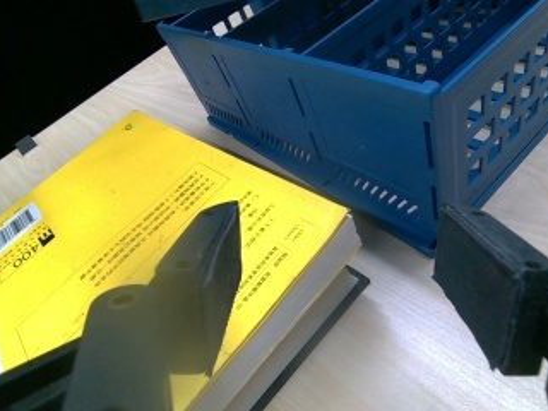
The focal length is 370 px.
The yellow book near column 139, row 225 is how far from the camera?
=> 20.5 cm.
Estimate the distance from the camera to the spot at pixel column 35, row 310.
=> 19.2 cm.
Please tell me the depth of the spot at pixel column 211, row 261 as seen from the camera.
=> 7.6 cm.
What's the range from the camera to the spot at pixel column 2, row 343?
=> 18.7 cm.
